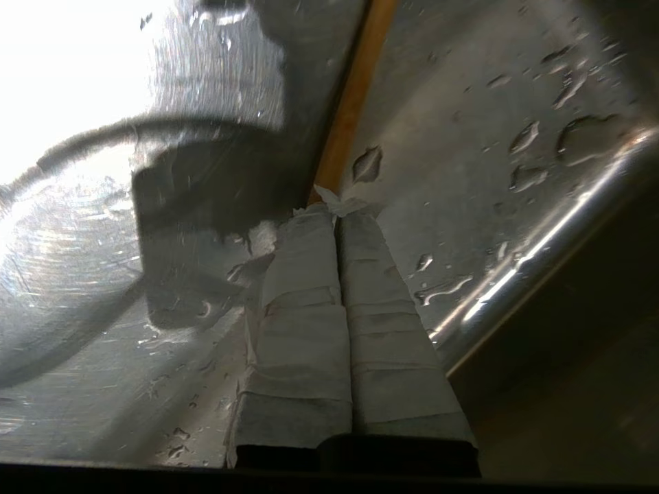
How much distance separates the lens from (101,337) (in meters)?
0.135

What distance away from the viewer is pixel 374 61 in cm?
12.4

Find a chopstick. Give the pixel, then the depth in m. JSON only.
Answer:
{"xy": [351, 103], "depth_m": 0.126}

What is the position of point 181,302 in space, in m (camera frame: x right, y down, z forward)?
(-0.048, 0.018, 0.139)

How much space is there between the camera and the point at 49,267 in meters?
0.121

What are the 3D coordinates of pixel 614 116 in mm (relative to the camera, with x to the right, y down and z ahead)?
(95, -43, 156)

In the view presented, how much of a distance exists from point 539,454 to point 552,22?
0.131 meters

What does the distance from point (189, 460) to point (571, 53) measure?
7.63 inches

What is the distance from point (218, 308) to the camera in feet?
0.471

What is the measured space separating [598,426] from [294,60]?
0.139m

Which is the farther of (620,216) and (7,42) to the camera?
(620,216)

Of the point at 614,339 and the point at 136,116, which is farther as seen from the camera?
the point at 614,339

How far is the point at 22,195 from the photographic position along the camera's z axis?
11.1 cm

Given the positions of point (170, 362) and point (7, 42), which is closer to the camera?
point (7, 42)

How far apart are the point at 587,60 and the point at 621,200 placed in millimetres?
50

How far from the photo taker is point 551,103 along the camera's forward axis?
0.483 feet

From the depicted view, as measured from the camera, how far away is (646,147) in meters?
0.161

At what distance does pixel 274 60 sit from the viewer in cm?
11.6
